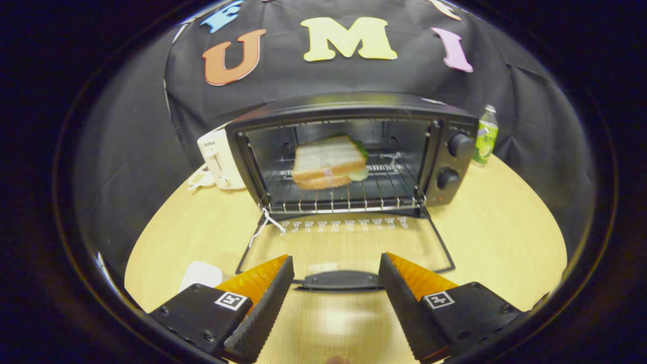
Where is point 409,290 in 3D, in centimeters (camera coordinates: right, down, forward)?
(4.8, 7.1, 7.5)

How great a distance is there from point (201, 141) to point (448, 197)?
0.489m

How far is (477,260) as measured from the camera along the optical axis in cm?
14.7

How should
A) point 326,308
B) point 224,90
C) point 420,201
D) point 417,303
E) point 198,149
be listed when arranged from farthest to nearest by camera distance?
point 198,149 > point 224,90 > point 420,201 > point 326,308 > point 417,303

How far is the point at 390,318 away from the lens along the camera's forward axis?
118 mm

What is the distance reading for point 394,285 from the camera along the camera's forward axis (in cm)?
9.2

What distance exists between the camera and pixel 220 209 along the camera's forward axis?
330mm

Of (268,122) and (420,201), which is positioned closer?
(268,122)

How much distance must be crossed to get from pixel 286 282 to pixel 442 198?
0.244 m

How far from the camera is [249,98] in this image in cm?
57.0

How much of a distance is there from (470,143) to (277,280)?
253 millimetres

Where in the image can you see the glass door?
[345, 243]

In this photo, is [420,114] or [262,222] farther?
[262,222]

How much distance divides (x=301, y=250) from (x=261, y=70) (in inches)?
27.45

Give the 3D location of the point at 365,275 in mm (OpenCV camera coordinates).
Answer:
(41, 109, 153)

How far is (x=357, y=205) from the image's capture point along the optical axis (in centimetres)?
23.8

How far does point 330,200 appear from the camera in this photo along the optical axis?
9.77 inches

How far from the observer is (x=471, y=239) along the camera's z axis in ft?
0.586
